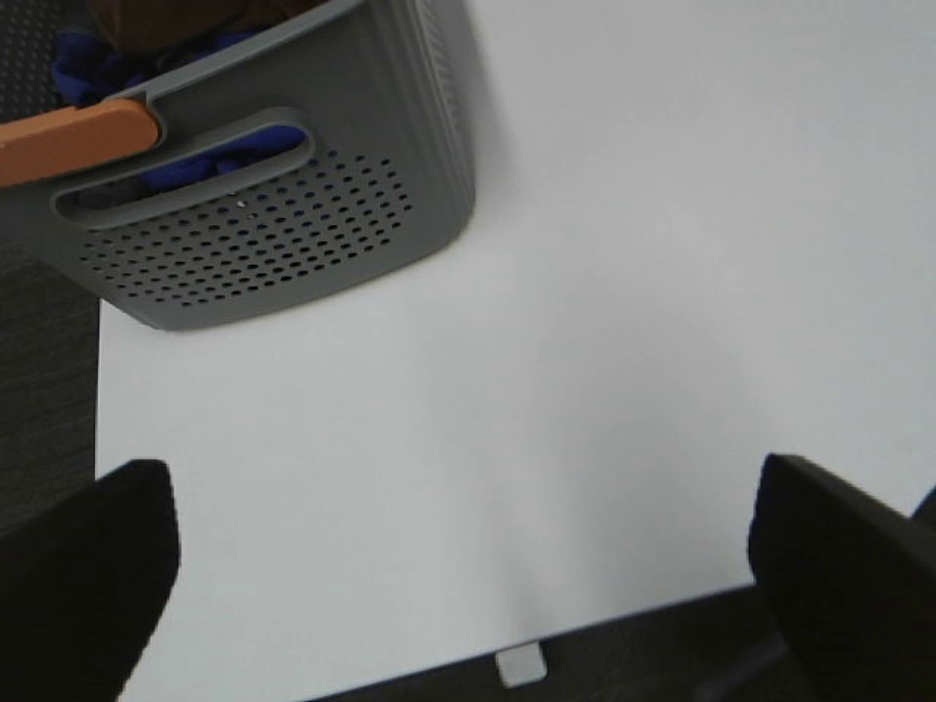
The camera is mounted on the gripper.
How far back from the lens is the grey basket at (372, 196)?
Answer:
approximately 37.8 centimetres
How far do I shift left or right to line up with the grey basket at (372, 196)?
Answer:
4.5 centimetres to the left
